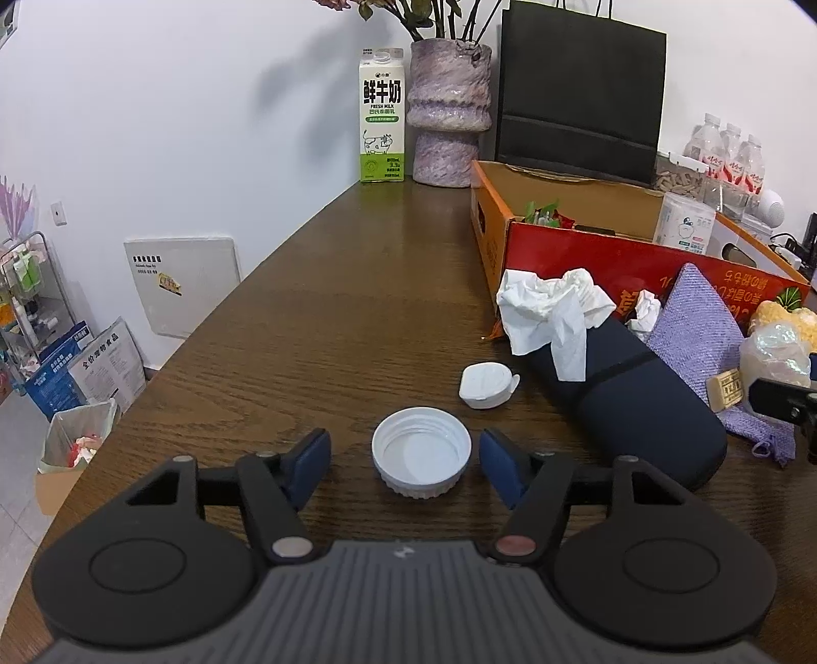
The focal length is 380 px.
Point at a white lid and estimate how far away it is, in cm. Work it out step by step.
Pixel: (421, 448)
Edges: (372, 452), (470, 452)
Span in pixels = 470 − 372 = 98 px
Physical span ≈ 4.1 cm
Depth = focal length × physical span / span in pixels = 380 × 4.1 / 98 = 15.9 cm
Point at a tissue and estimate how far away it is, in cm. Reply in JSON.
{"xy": [540, 312], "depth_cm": 18.9}
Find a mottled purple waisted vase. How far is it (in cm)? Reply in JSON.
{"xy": [449, 95], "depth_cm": 47.1}
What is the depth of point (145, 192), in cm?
78.6
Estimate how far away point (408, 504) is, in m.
0.151
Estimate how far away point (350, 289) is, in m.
0.297
